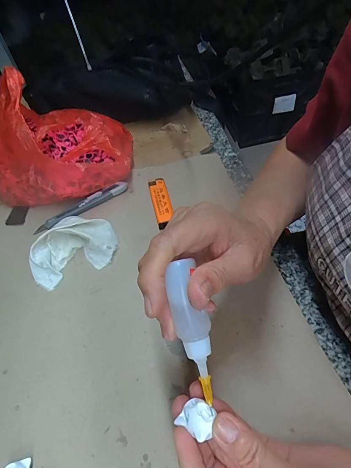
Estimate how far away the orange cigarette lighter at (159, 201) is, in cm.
40.1
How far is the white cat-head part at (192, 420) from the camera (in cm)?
20.1
